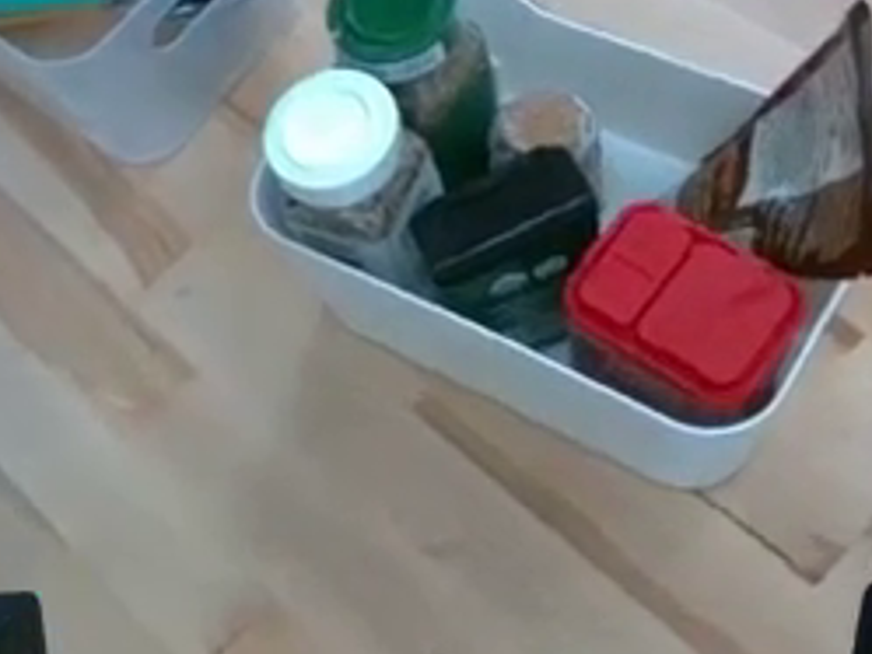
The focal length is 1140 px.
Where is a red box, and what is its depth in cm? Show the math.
Pixel: (684, 313)
Edges: (578, 263), (776, 367)
Apparent size = √((776 - 578)² + (367 - 263)²) = 224 px
Actual size ≈ 6.7 cm
Distance = focal length · actual size / apparent size = 1140 · 6.7 / 224 = 34.1 cm
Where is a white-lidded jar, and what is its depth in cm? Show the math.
Pixel: (344, 152)
Edges: (340, 258), (362, 70)
Apparent size = √((362 - 340)² + (258 - 70)²) = 189 px
Actual size ≈ 6.0 cm
Distance = focal length · actual size / apparent size = 1140 · 6.0 / 189 = 36.2 cm
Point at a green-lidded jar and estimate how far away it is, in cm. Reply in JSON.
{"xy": [404, 40], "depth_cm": 36.9}
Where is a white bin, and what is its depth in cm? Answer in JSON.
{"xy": [670, 110], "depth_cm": 43.4}
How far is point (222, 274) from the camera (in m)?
0.486
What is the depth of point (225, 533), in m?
0.445
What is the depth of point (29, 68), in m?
0.474
